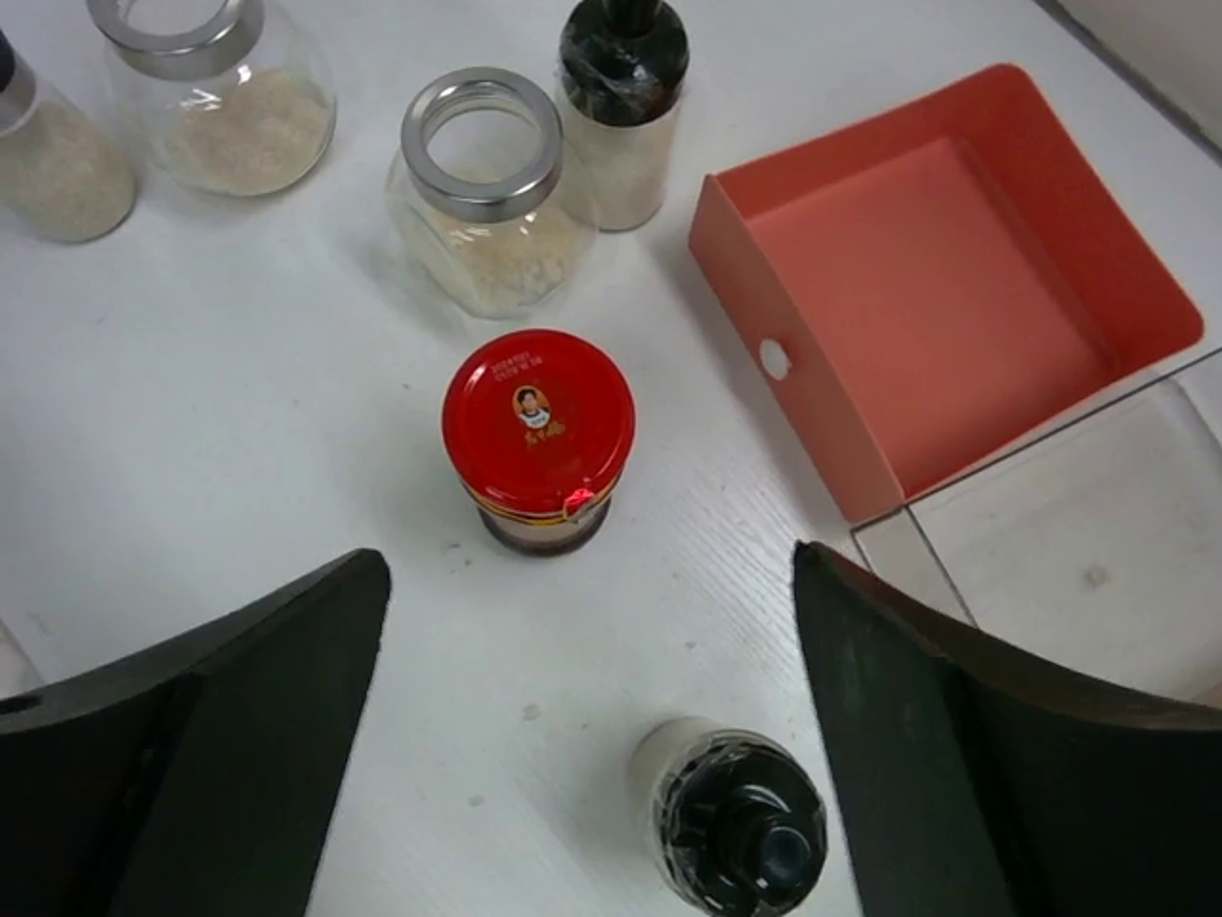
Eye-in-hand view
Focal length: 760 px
the silver lid seen at (478, 86) depth from viewpoint (centimetres): 32
width of the silver lid seen at (478, 86) (centimetres): 7
sensor-to-round jar seen at (537, 411) distance (centimetres): 25
